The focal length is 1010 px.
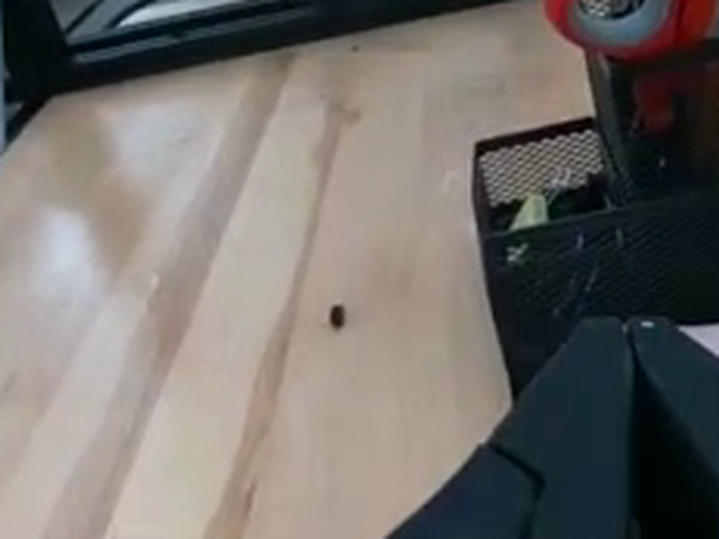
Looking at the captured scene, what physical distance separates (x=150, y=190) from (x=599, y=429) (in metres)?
0.49

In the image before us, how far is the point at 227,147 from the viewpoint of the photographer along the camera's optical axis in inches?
22.60

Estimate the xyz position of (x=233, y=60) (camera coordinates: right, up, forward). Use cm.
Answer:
(-8.4, 14.5, 70.2)

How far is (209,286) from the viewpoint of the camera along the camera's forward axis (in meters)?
0.45

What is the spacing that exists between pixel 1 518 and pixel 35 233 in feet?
0.70

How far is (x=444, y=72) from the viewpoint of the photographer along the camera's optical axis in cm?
58.7

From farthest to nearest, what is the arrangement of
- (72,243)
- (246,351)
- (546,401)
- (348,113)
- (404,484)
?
(348,113) > (72,243) > (246,351) > (404,484) > (546,401)

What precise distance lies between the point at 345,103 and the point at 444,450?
1.006ft

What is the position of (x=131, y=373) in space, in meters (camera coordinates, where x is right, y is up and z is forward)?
(-0.085, -0.039, 0.407)

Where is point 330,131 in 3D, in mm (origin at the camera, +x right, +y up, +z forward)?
(-15, 76, 555)

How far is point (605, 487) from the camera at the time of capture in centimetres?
6.7

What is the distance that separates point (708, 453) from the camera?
0.231 ft

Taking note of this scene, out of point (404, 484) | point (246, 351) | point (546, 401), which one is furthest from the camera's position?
point (246, 351)

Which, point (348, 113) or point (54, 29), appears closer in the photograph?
point (348, 113)

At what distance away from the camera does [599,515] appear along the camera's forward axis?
6.4 cm

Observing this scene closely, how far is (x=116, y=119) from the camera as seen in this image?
662 millimetres

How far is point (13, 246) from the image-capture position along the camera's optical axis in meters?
0.54

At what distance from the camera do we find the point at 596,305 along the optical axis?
1.072 ft

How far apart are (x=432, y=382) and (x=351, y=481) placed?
4.8 centimetres

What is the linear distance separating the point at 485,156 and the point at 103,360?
172 mm

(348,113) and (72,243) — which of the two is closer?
(72,243)

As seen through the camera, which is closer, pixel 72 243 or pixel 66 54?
pixel 72 243
